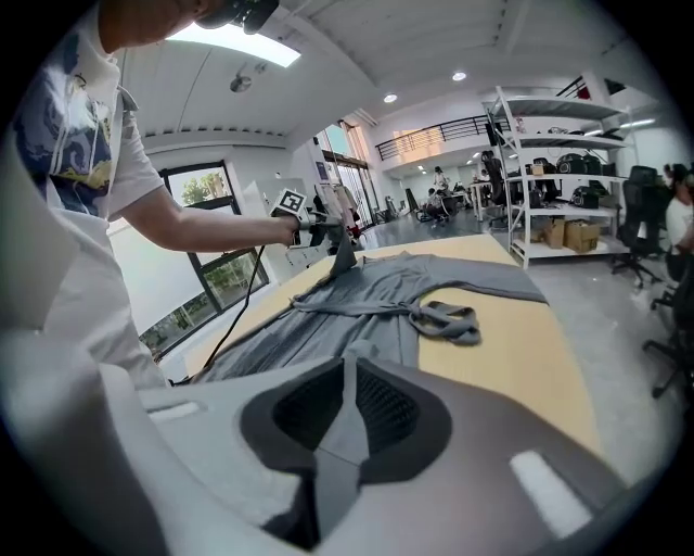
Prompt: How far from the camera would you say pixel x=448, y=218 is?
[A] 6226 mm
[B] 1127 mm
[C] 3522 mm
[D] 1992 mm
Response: C

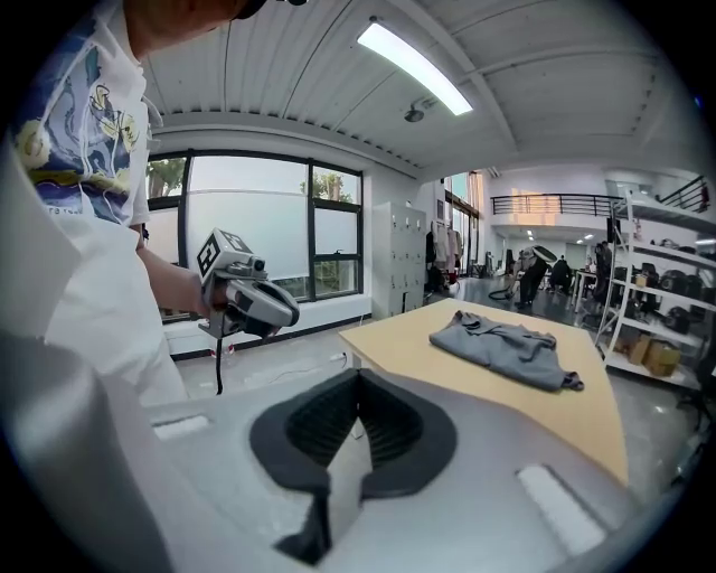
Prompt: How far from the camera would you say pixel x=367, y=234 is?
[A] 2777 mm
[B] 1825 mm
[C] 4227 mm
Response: A

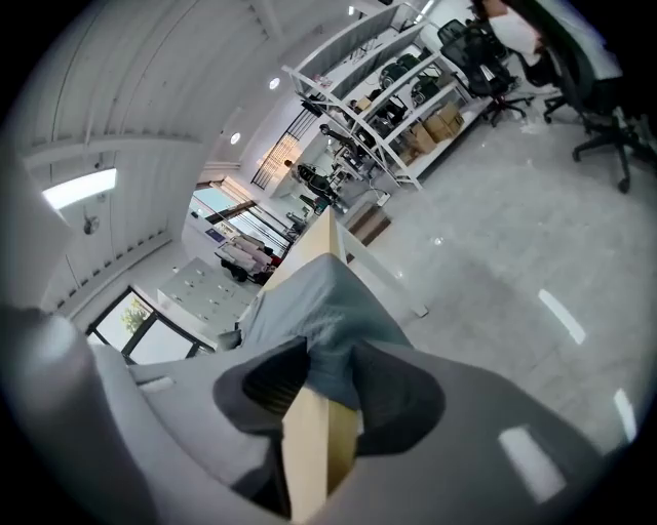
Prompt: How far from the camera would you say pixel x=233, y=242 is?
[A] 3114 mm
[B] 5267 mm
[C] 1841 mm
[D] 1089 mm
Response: A

